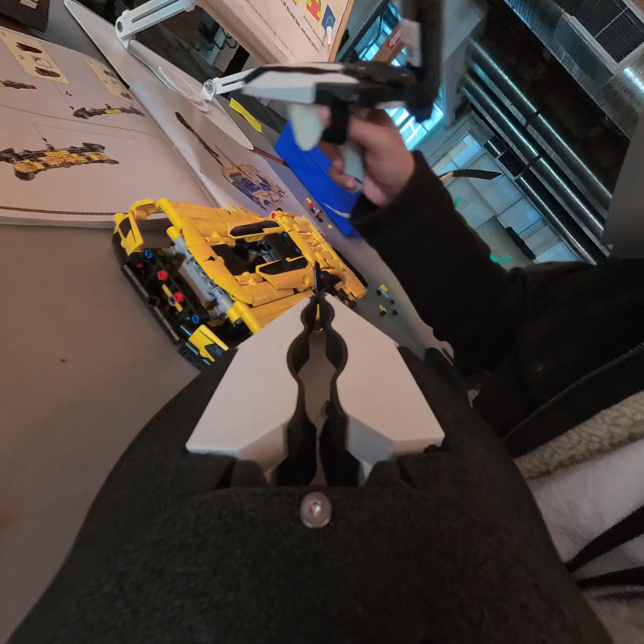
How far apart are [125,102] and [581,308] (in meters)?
0.521

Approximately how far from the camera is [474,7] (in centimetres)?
398.1

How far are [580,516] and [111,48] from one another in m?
0.697

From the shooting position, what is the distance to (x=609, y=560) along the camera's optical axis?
203mm

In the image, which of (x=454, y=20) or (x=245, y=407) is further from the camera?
(x=454, y=20)

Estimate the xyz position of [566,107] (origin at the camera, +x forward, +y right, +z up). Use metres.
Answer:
(3.941, 3.569, 3.128)

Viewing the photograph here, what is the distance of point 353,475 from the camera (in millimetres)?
191

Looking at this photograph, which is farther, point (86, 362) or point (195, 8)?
point (195, 8)

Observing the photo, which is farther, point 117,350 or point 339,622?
point 117,350

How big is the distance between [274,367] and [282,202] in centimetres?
41.7

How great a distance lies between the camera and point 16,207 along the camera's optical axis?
0.145 metres

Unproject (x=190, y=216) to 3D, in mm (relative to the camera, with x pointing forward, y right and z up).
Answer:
(175, -85, 68)

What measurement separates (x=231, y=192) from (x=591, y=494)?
44.9 centimetres

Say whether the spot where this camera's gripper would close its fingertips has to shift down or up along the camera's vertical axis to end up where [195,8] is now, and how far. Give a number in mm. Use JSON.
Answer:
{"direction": "up", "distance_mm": 3140}

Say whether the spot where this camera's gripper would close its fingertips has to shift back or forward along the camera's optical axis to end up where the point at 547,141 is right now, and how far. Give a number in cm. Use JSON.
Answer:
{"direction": "forward", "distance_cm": 413.4}

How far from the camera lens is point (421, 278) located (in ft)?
1.211

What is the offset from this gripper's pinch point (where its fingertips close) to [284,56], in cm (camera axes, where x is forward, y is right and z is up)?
(22.0, -5.1, 35.2)

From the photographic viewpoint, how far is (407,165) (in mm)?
297

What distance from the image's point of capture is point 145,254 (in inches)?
6.25

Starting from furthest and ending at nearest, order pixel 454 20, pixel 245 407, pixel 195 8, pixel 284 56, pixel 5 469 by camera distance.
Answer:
pixel 454 20 > pixel 195 8 > pixel 284 56 > pixel 5 469 > pixel 245 407

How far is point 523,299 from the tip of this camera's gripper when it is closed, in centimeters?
35.2

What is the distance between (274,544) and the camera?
4.5 centimetres

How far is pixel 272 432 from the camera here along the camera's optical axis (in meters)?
0.067

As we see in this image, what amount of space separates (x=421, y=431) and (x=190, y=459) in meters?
0.055

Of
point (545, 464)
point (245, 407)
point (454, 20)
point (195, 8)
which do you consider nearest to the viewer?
point (245, 407)

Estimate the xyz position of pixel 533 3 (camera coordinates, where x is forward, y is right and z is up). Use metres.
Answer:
(2.485, 1.942, 2.926)

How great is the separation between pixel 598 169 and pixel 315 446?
606.6 centimetres
